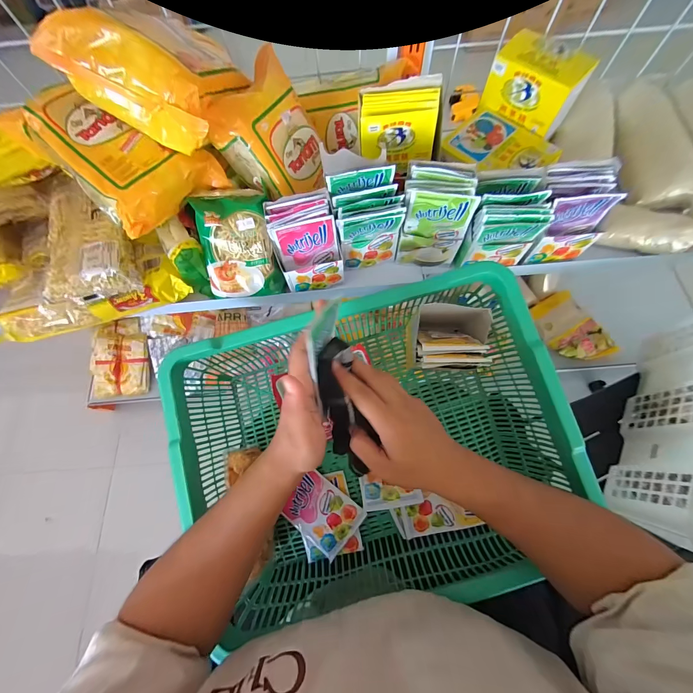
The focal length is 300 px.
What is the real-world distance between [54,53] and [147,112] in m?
0.079

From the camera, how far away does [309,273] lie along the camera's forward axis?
0.405m

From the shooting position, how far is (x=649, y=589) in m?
0.223

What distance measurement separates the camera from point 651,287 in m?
0.906

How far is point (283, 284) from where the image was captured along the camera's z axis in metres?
0.430

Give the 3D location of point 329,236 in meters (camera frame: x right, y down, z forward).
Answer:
(-0.022, -0.144, 0.390)

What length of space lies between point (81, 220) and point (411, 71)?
49.9cm

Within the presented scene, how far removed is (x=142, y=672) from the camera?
0.704 feet

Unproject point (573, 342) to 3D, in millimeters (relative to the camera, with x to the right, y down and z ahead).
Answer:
(617, -11, 812)

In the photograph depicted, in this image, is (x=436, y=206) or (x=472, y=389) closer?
(x=436, y=206)

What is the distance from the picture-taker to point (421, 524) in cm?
39.2

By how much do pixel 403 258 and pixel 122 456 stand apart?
99.6cm

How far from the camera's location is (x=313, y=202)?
0.371 meters

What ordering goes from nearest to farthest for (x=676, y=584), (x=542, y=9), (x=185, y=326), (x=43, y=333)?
(x=676, y=584) < (x=43, y=333) < (x=185, y=326) < (x=542, y=9)

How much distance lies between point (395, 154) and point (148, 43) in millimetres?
298

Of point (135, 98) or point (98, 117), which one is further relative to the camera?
point (98, 117)

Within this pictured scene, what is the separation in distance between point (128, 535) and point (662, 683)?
3.801 ft

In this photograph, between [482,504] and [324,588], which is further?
[324,588]

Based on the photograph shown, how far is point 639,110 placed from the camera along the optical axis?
47.3cm

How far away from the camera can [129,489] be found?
2.999ft

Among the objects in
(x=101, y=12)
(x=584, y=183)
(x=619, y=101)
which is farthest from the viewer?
(x=619, y=101)

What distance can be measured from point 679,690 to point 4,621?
2143 millimetres

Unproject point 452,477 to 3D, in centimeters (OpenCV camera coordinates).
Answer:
(9.5, 11.7, 26.8)
